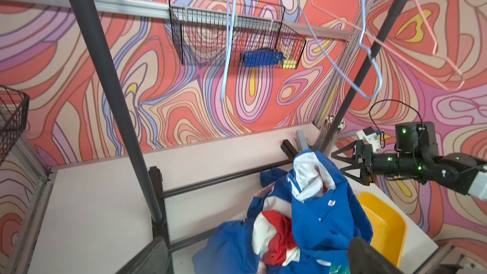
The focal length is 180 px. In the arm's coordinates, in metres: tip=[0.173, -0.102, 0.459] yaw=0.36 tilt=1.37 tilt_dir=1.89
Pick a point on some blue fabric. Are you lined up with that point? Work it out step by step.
Blue fabric: pixel (225, 263)
Where the gripper would land if it went straight down: below the image
Offset right in the image ~ 0.004 m
Offset up in the image ~ 0.107 m
Image right, in the arm's axes = (cos(yaw), sin(yaw)) = (cos(0.36), sin(0.36)) = (0.936, 0.352)
Image up, in the arm's axes = (-sin(yaw), cos(yaw)) = (-0.352, 0.936)
Move = offset right * image right + offset up * image up = 0.004 * (0.936, 0.352) + 0.107 * (-0.352, 0.936) = (-0.034, 0.102) m
Goal = tip + move = (0.173, -0.102) + (-0.034, 0.102) = (0.139, 0.000) m
Length of the move = sqrt((-0.034)**2 + 0.102**2) = 0.108 m
Lined up (within 0.02 m)? 0.108 >= 0.02, so no
